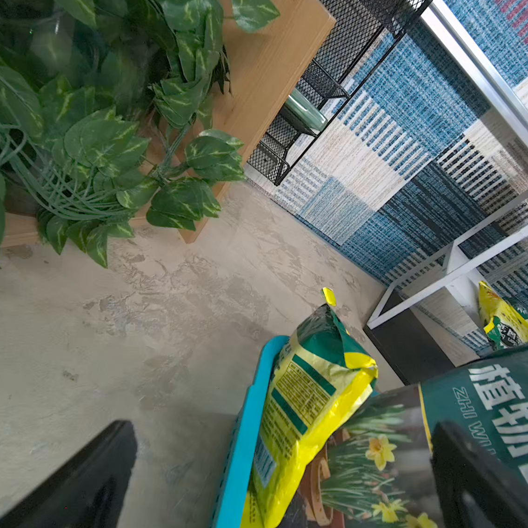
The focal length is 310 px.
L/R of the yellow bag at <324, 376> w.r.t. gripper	right
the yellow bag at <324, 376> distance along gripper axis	10.6 centimeters
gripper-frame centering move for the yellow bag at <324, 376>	right by 2.7 centimeters, then down by 8.8 centimeters
